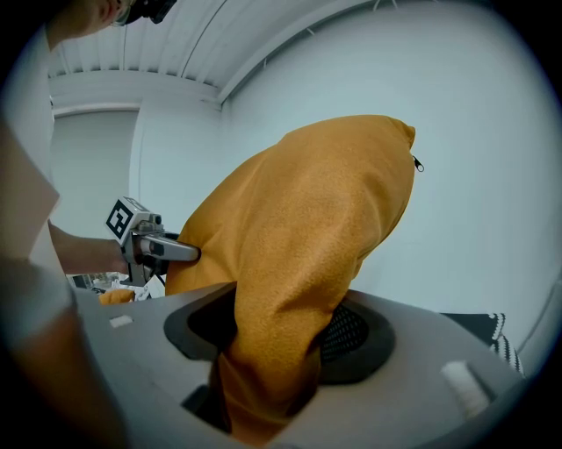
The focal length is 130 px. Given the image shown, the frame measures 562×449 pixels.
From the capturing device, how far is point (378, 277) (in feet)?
2.225

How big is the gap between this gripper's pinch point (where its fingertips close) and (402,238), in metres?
0.839

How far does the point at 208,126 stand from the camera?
5.191 feet

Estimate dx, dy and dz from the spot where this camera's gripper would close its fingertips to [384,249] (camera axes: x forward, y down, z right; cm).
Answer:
(55.1, 11.1, 62.8)

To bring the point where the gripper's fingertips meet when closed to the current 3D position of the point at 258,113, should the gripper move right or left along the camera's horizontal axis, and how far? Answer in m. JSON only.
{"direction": "left", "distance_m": 0.218}

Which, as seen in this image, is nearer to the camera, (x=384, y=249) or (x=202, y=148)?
(x=384, y=249)

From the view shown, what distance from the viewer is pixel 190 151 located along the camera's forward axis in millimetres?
1439

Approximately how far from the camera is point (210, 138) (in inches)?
63.51

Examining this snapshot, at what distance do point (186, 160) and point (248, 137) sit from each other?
2.860ft

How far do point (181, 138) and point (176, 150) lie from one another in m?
0.185

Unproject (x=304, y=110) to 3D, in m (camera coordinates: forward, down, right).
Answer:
(0.870, -0.903, 0.199)

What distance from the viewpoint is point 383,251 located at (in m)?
0.661

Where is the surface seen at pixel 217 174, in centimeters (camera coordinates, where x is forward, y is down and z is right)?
(170.2, -67.4, -87.5)

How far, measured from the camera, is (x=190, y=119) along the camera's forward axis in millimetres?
1394

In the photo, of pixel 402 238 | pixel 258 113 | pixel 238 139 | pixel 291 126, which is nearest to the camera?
pixel 402 238

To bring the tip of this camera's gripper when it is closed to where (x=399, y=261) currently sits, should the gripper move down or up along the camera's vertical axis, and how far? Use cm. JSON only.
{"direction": "down", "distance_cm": 17.9}

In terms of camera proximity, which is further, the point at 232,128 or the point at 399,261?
the point at 232,128

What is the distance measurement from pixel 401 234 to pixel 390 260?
0.543ft

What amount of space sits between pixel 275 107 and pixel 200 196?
134.6cm

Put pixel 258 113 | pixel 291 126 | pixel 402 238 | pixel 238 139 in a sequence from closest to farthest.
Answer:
1. pixel 402 238
2. pixel 291 126
3. pixel 258 113
4. pixel 238 139

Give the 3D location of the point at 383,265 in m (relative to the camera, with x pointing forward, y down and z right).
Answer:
(0.663, 0.265, 0.631)

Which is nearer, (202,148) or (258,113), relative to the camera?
(258,113)

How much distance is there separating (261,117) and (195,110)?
4.063ft

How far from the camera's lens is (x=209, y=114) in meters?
1.574

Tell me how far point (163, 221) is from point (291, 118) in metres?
1.689

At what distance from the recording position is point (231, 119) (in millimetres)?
1516

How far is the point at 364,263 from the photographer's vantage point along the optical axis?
743 millimetres
